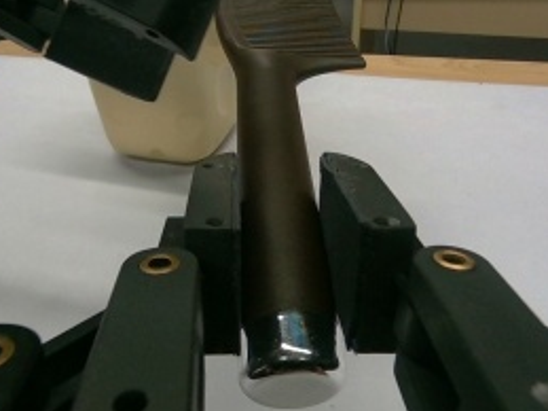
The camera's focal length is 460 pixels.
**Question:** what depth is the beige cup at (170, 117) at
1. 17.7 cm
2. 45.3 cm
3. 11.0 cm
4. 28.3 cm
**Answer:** 4

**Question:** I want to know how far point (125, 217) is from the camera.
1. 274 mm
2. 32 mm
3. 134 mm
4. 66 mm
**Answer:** 1

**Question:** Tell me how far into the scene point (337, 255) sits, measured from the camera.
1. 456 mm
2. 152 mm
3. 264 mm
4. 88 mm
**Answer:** 4

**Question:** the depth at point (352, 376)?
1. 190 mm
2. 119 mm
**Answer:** 1

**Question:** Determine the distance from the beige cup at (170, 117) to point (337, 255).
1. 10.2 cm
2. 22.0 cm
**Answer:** 2

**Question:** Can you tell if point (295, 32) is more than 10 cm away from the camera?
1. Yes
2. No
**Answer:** 1

